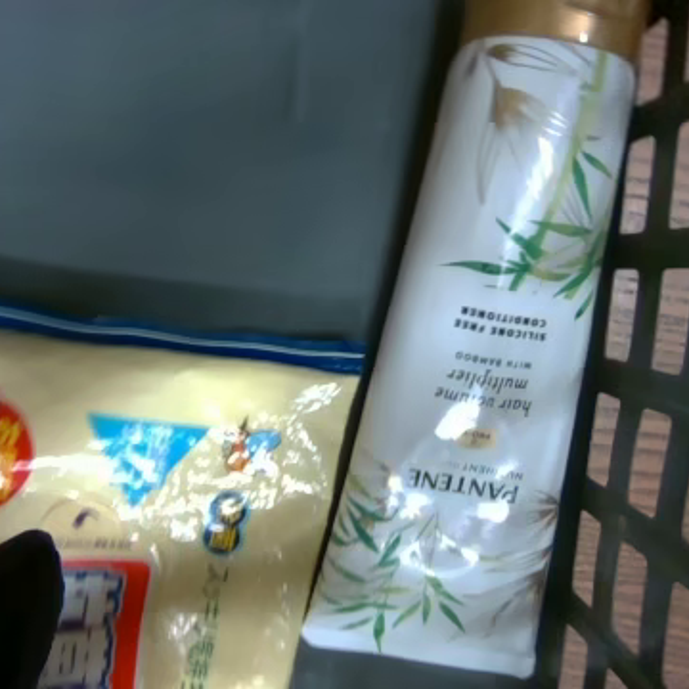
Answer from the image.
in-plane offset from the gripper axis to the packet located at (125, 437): Left 7.2 centimeters, down 3.2 centimeters.
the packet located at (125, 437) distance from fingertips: 11.3 centimeters.
